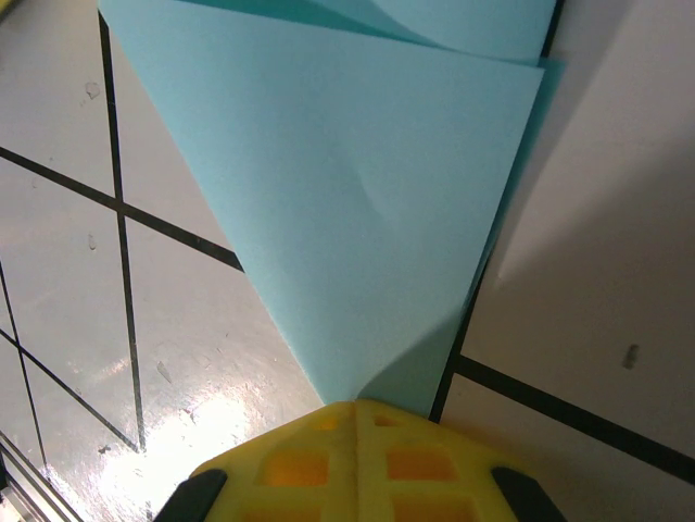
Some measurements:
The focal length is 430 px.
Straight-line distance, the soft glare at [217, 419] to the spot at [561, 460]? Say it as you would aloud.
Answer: Nine centimetres.
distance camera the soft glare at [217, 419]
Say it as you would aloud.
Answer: Thirteen centimetres.
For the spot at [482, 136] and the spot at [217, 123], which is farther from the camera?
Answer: The spot at [217, 123].
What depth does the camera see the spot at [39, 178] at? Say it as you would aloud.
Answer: Fourteen centimetres.
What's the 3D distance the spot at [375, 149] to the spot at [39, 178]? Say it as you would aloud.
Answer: Thirteen centimetres.
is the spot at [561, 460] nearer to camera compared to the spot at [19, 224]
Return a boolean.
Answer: True
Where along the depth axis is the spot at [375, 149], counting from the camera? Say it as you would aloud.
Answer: Seven centimetres.
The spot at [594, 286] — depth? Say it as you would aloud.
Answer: Six centimetres.
